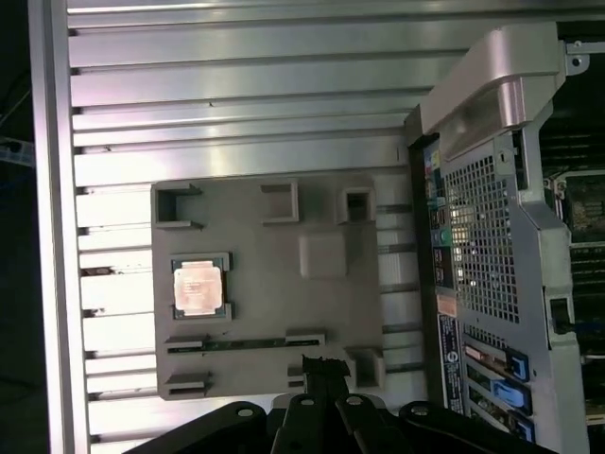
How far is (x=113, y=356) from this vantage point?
35.9 centimetres

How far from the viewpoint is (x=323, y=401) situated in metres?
0.117

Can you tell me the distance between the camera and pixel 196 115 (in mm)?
372

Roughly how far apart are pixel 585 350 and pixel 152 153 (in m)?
0.422

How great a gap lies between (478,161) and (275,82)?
0.213 meters

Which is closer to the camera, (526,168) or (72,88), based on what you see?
(526,168)

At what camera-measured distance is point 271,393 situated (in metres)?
0.358

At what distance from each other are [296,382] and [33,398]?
1197mm

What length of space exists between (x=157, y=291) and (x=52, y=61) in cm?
25.3

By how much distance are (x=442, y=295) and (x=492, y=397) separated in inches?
3.83

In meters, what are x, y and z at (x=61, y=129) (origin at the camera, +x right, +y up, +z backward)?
(-0.235, 0.102, -0.364)

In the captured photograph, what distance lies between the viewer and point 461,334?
1.038 feet

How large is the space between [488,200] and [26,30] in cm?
150.1

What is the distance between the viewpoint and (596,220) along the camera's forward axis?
14.31 inches

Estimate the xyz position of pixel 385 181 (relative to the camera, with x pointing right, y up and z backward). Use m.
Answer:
(0.085, 0.052, -0.377)

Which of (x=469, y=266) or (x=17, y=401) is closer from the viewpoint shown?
(x=469, y=266)

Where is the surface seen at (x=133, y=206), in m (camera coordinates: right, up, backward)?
(-0.163, 0.025, -0.364)

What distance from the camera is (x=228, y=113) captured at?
373 mm

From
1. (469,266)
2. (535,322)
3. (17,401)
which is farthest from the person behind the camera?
(17,401)

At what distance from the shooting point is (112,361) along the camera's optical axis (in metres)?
0.359

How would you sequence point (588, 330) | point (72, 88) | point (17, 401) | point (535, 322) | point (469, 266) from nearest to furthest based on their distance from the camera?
point (535, 322)
point (469, 266)
point (588, 330)
point (72, 88)
point (17, 401)

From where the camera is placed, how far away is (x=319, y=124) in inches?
14.84

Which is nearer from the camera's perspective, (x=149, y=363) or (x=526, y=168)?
(x=526, y=168)
